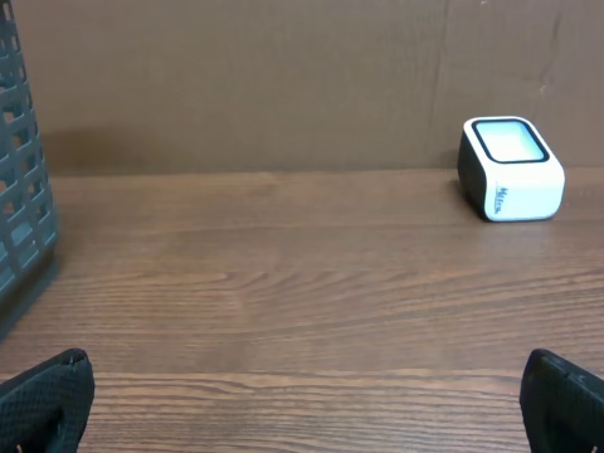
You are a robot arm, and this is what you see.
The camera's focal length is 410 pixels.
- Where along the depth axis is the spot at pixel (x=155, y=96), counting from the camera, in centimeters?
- 60.2 cm.
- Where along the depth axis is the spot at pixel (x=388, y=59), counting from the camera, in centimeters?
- 55.4 cm.
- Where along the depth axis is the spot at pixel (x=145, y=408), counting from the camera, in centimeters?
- 27.8 cm.
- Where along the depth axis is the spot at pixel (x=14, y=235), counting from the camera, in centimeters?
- 33.5 cm.
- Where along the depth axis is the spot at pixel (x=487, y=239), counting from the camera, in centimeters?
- 44.7 cm.
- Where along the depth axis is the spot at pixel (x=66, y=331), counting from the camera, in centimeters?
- 34.4 cm.
